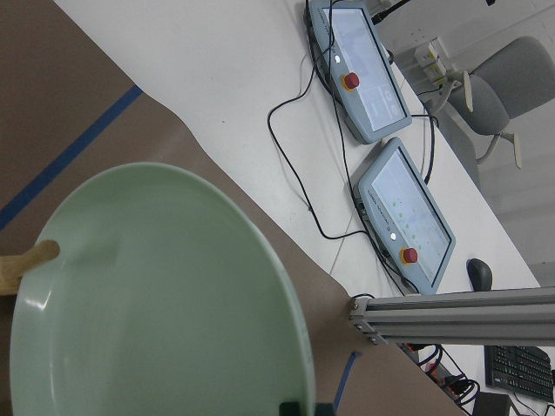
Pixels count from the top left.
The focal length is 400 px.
### How far apart, point to point, are the surface at (x=186, y=37) and the aluminium post at pixel (x=452, y=304)?
50 centimetres

### Which has the larger distance to the camera, the surface at (x=417, y=214) or the aluminium post at pixel (x=452, y=304)?
the surface at (x=417, y=214)

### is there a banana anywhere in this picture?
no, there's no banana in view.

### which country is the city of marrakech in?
marrakech is in morocco.

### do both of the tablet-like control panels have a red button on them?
yes, each of the two panels has a red button.

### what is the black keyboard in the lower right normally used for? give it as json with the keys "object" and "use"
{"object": "keyboard", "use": "typing text and commands into a computer"}

### Work out how far the surface at (x=348, y=120) is from the camera's viewpoint.
80 centimetres

